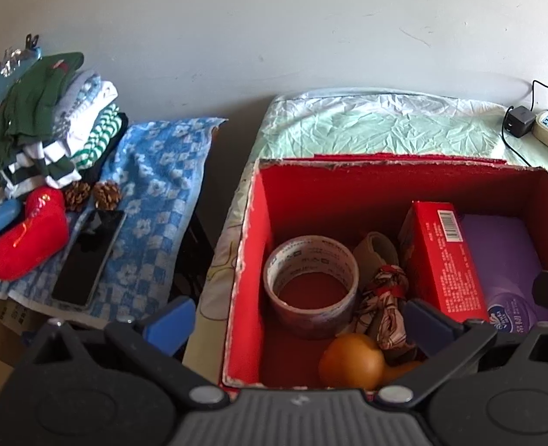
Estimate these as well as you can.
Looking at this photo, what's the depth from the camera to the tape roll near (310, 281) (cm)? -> Approx. 33.7 centimeters.
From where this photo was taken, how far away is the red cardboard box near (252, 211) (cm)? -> Approx. 24.9 centimeters.
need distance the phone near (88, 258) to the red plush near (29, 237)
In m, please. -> Approx. 0.109 meters.
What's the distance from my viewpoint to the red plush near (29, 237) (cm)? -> Approx. 37.9 centimeters.
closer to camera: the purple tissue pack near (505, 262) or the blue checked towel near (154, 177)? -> The purple tissue pack.
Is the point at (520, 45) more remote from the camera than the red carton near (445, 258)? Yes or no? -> Yes.
